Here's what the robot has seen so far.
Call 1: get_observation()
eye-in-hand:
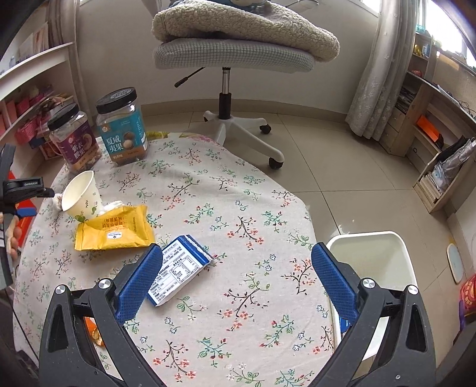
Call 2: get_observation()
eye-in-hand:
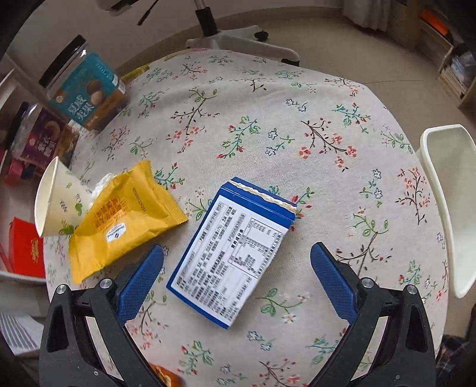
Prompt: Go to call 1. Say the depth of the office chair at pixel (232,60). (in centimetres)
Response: 34.4

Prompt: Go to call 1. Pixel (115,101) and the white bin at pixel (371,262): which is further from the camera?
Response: white bin at pixel (371,262)

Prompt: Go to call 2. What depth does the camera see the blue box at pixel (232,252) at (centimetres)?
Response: 11.7

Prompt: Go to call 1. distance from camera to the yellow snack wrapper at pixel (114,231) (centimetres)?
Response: 22.6

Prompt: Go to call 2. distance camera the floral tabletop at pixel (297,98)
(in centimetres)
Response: 16.5

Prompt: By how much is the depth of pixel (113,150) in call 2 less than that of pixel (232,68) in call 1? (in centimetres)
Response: 76.9

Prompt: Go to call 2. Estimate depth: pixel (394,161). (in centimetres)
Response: 12.5

